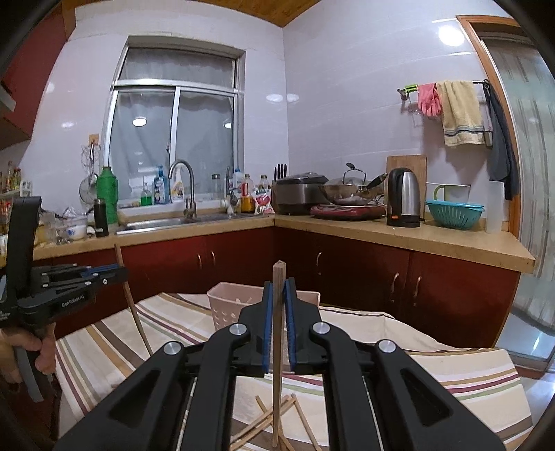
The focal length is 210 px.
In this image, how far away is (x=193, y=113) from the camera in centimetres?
144.7

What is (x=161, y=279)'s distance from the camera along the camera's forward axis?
0.793 meters

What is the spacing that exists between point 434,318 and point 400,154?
0.916 metres

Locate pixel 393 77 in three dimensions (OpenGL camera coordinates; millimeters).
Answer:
(707, 966, -895)

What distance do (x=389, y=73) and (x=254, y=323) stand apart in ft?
4.939

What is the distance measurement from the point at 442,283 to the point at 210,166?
1.654 m

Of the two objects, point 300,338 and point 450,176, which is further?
point 450,176

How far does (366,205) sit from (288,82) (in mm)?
1546

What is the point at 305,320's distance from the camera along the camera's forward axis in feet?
0.291

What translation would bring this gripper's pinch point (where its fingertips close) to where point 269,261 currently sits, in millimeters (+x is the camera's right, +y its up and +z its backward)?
(-49, -108, -1001)

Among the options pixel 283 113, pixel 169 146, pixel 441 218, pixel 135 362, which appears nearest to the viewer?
pixel 135 362

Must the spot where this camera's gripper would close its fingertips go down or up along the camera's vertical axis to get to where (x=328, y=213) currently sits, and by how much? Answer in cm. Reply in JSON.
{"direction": "up", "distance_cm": 13.0}

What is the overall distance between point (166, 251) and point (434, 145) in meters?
1.401

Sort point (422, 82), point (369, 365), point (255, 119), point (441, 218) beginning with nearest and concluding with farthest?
point (369, 365), point (441, 218), point (422, 82), point (255, 119)

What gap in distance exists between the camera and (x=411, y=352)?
12.78 inches

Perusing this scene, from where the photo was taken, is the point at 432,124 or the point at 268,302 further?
the point at 432,124

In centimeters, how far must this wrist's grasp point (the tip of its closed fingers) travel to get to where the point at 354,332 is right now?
40.7

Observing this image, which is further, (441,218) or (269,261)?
(269,261)

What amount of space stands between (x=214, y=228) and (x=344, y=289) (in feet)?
1.995

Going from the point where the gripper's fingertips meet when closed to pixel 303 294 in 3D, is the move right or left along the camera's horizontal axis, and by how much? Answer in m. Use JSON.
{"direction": "right", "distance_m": 0.042}

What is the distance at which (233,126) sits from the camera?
1.631 metres

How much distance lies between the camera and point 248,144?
1.576 m

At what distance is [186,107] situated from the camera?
1395mm

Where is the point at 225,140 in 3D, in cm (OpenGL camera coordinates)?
(-44.6, 79.0, -163.2)

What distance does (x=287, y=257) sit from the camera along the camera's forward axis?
106.4cm

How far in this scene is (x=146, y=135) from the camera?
1277 mm

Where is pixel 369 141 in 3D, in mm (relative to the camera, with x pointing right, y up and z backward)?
(575, 589, -1166)
